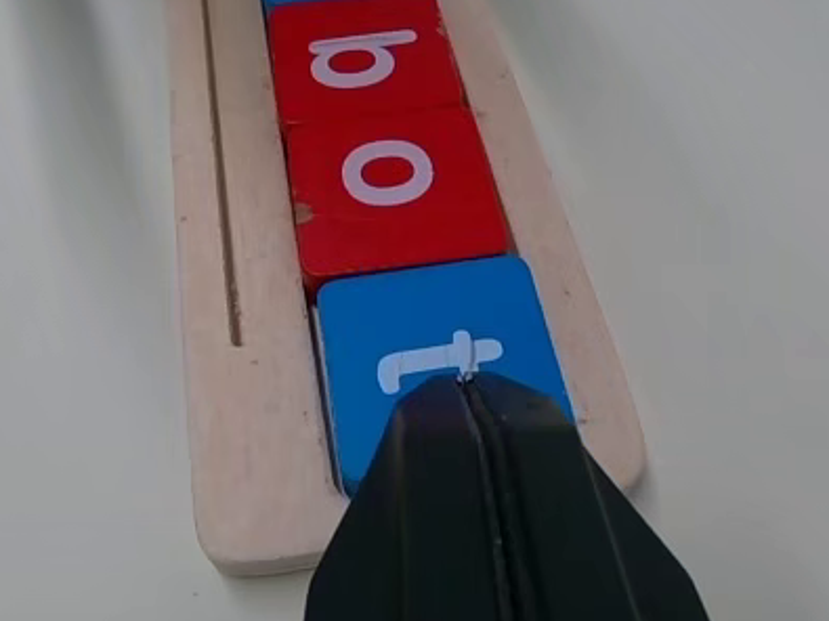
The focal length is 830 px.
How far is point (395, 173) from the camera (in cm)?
13.1
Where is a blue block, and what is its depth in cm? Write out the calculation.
Pixel: (437, 313)
Endpoints: (328, 392), (543, 327)
Span in the image = √((543 − 328)² + (392 − 327)²) = 225 px
Actual span ≈ 3.1 cm
Distance from the camera = focal length × actual span ÷ span in the image = 830 × 3.1 ÷ 225 = 11.4 cm
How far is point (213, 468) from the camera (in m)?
0.12
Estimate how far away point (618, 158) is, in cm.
14.5
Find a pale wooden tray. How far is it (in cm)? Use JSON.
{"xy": [269, 504], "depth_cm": 11.3}
